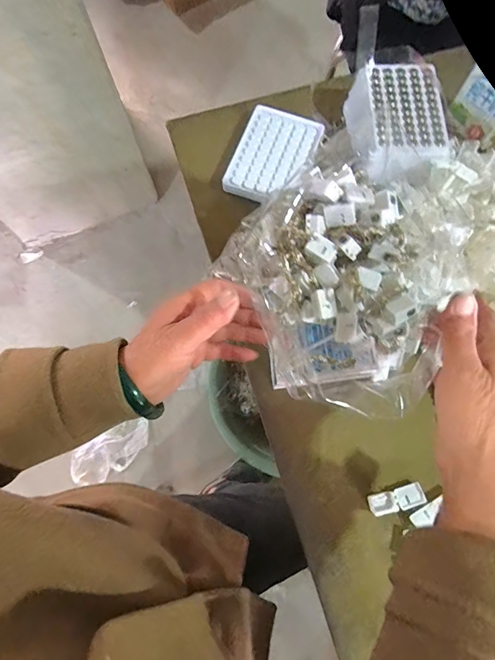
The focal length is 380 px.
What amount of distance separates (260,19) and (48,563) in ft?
5.808

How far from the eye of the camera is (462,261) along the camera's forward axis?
417mm

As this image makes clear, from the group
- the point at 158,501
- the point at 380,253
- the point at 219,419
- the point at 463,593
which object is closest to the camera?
the point at 463,593

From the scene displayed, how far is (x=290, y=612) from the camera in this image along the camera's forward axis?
3.088 ft

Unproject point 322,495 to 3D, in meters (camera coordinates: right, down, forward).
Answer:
(0.077, 0.172, 0.396)

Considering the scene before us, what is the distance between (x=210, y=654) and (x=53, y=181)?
1117mm

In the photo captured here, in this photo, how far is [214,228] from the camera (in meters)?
0.496

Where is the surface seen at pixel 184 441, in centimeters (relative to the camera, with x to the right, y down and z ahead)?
(-17.2, 30.6, 104.7)

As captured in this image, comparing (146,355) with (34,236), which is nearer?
(146,355)

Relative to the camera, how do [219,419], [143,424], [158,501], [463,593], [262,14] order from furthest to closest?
[262,14] > [143,424] > [219,419] > [158,501] > [463,593]

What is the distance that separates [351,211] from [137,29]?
1.548m

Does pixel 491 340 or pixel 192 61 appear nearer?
pixel 491 340

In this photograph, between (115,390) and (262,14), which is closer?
(115,390)

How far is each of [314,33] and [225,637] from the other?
175.9cm

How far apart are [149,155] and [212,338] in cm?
130.4

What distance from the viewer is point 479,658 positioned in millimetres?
197

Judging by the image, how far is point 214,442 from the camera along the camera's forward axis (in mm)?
1043

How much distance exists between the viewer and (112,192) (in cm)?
115.8

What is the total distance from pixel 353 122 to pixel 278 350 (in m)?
0.313

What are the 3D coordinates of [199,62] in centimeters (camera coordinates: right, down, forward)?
(-18.1, -101.1, 144.6)

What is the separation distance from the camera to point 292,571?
0.585 m

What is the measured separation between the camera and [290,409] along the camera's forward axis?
417mm

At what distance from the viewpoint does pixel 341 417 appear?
40.9 centimetres
